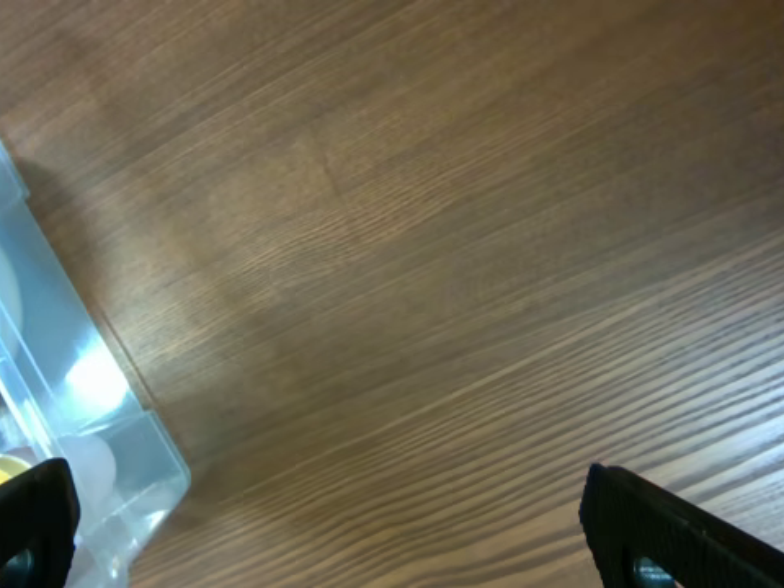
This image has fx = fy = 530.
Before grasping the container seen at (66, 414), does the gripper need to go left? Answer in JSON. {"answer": true}
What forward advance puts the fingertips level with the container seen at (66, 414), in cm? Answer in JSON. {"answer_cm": 20.2}
